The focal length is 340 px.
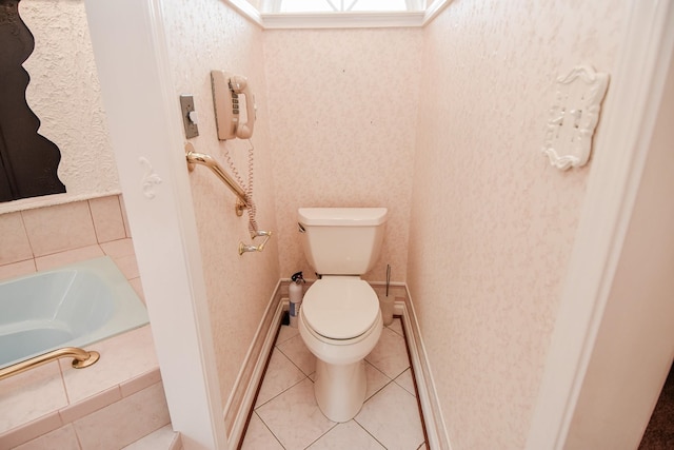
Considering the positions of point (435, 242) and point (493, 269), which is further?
point (435, 242)

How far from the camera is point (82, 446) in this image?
1.01 metres

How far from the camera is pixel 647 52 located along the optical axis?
1.32ft

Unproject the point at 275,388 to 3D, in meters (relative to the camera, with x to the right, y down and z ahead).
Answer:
(-0.31, 0.83, 1.71)

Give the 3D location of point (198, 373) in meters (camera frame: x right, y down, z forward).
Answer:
(-0.42, 0.45, 1.04)

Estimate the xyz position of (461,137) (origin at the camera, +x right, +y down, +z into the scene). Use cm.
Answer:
(41, -29, 112)

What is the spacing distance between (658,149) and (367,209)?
1.48m

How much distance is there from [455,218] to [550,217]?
0.56 m

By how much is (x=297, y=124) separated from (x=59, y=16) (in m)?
1.15

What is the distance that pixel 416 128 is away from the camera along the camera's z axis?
1.84m

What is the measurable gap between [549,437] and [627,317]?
264mm

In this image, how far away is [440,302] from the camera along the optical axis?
1.35 metres

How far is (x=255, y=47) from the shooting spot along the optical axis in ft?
5.30

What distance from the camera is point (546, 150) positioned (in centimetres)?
61

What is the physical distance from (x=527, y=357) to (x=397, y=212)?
54.3 inches

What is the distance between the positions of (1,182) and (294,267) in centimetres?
150

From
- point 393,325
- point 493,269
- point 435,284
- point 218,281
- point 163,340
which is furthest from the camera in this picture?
point 393,325

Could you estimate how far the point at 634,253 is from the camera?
18.5 inches

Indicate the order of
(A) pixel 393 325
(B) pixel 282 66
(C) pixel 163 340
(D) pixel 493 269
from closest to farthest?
(D) pixel 493 269, (C) pixel 163 340, (B) pixel 282 66, (A) pixel 393 325

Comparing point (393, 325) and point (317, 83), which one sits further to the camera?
point (393, 325)

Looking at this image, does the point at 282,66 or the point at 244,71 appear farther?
the point at 282,66

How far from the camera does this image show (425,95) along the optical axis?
64.2 inches

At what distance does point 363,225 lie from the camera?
1.76 m
